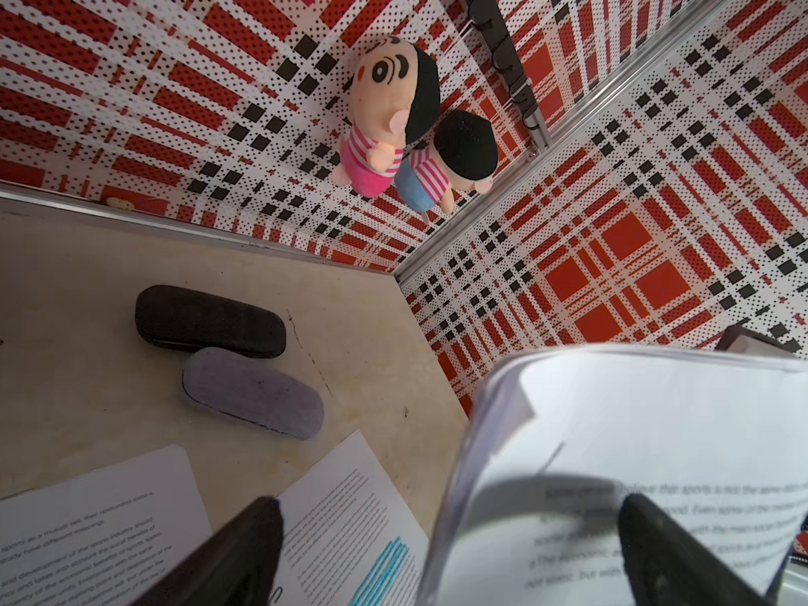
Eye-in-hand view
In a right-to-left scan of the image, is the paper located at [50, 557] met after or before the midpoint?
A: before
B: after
B

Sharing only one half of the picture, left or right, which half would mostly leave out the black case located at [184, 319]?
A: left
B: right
B

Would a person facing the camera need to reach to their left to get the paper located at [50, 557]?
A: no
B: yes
A

